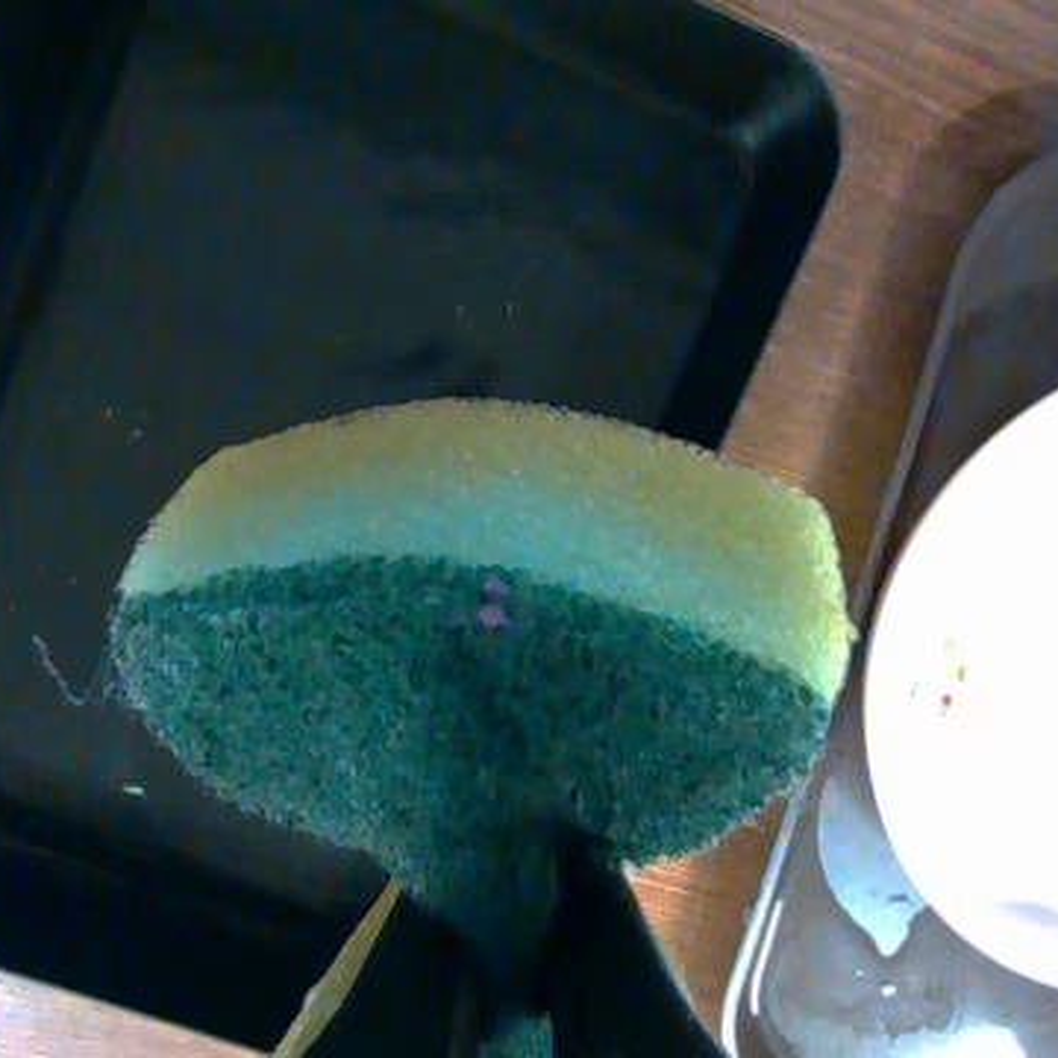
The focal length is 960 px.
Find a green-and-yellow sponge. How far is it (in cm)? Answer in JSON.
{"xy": [480, 630], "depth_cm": 6.6}
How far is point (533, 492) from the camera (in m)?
0.067
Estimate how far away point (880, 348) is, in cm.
26.9
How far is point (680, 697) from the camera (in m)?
0.070
